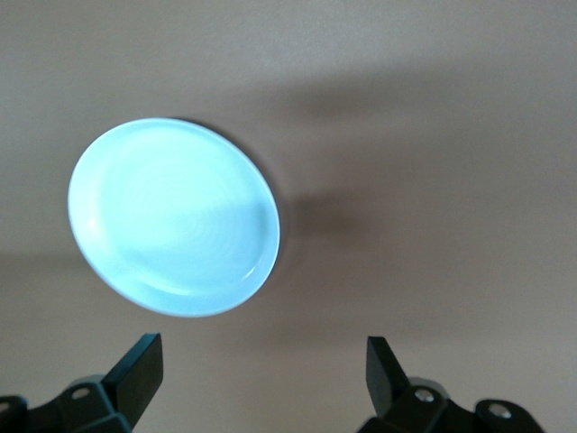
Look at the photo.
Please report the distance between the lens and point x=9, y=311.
Relative to the camera, point x=9, y=311 sits at a depth of 15.1 in.

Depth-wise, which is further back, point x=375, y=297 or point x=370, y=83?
Looking at point x=375, y=297 and point x=370, y=83, the one further back is point x=375, y=297.

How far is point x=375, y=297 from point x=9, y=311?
Straight-line distance, point x=375, y=297 to point x=9, y=311: 15.6 in.

